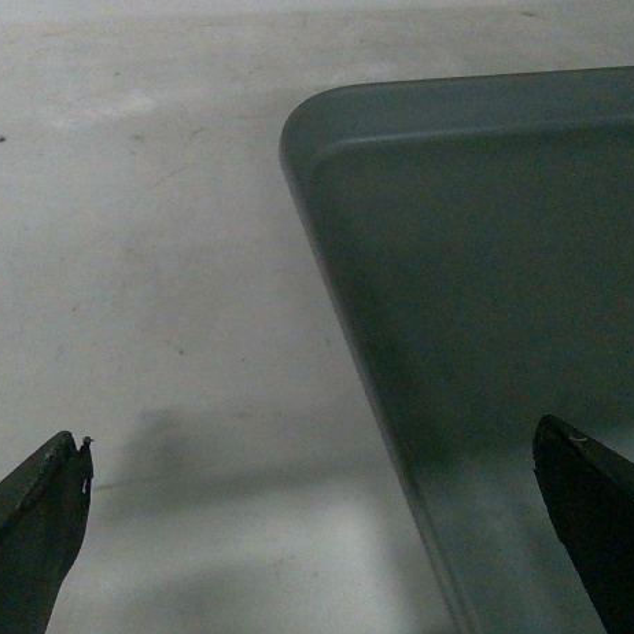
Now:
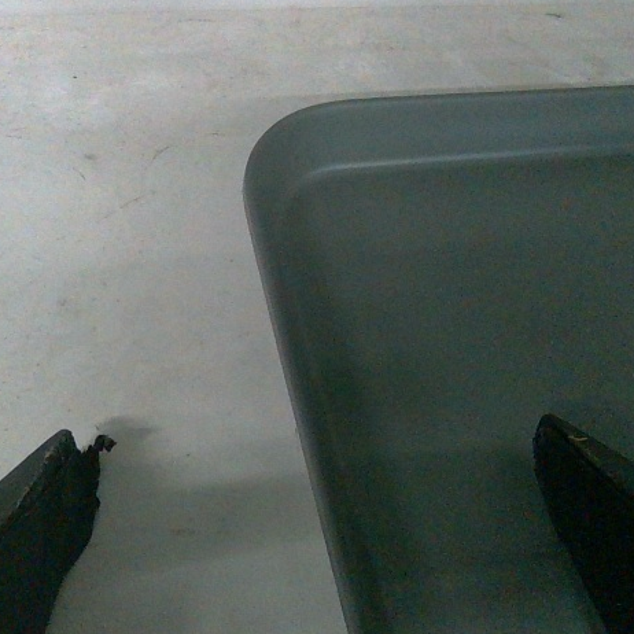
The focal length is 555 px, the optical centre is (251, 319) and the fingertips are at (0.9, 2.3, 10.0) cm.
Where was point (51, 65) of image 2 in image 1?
[95, 64]
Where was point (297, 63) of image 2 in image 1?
[306, 59]
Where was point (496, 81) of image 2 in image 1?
[480, 71]
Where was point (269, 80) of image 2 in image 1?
[283, 73]
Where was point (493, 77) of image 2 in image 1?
[478, 68]
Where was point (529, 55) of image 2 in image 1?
[508, 49]
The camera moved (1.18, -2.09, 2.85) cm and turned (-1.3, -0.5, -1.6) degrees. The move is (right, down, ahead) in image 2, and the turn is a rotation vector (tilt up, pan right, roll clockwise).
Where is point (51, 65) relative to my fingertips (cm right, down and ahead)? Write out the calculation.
Match in image 1: (95, 64)
Lens distortion: small
Corrected for the turn = (95, 64) rotated by (1.3, 0.5, 1.6) degrees = (106, 45)
Parallax in x = 106 - 51 = 55 px
Pixels from centre = 106 - 251 = -145 px
Depth = (focal length × move right - pixels from centre × move ahead) / parallax = (555 × 1.18 - (-145) × 2.85) / 55 = (654.9 - (-413.25)) / 55 = 1068.15 / 55 = 19.4 cm
Right of the camera = (x - centre x) × depth / focal length = (51 - 251) × 19.4 / 555 = -7.0 cm
Down from the camera = (y - centre y) × depth / focal length = (65 - 319) × 19.4 / 555 = -8.9 cm
From the fingertips = (right, down, depth) - fingertips = (-7.0, -8.9, 19.4) - (0.9, 2.3, 10.0) = (-7.9, -11.2, 9.4) cm
Is that point where the fingertips would close? no
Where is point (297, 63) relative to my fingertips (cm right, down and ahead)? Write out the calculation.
Match in image 1: (306, 59)
Lens distortion: small
Corrected for the turn = (306, 59) rotated by (1.3, 0.5, 1.6) degrees = (319, 45)
Parallax in x = 319 - 297 = 22 px
Pixels from centre = 319 - 251 = 68 px
Depth = (focal length × move right - pixels from centre × move ahead) / parallax = (555 × 1.18 - 68 × 2.85) / 22 = (654.9 - 193.8) / 22 = 461.1 / 22 = 21.0 cm
Right of the camera = (x - centre x) × depth / focal length = (297 - 251) × 21.0 / 555 = 1.7 cm
Down from the camera = (y - centre y) × depth / focal length = (63 - 319) × 21.0 / 555 = -9.7 cm
From the fingertips = (right, down, depth) - fingertips = (1.7, -9.7, 21.0) - (0.9, 2.3, 10.0) = (0.8, -12.0, 11.0) cm
Is that point where the fingertips would close? no
